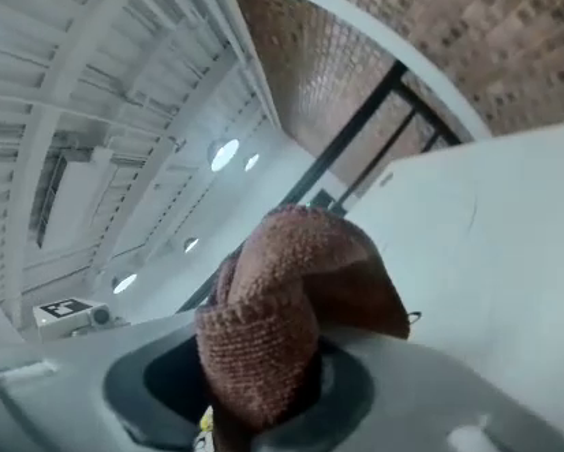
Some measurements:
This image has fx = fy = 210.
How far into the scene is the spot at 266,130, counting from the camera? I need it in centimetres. 449.5 centimetres
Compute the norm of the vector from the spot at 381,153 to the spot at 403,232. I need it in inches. 31.4 inches
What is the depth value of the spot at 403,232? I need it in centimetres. 39.4 centimetres
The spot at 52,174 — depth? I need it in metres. 1.307 metres
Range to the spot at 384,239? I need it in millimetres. 439 millimetres
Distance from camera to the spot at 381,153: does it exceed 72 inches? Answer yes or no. no
